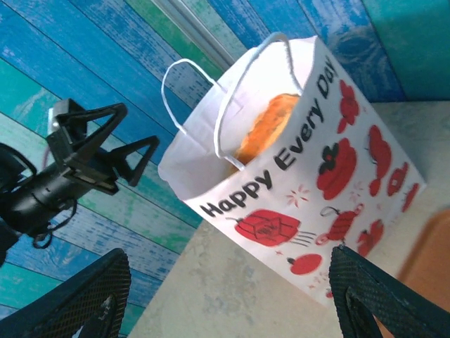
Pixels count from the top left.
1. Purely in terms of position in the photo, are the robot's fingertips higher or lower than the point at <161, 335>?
Higher.
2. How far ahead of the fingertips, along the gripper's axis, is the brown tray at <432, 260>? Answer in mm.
158
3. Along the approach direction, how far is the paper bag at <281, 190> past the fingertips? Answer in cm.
12.2
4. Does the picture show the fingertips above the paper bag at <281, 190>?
No.
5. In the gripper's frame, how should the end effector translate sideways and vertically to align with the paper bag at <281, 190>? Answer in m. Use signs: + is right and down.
0.043, 0.048
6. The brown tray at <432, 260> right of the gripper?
Yes.
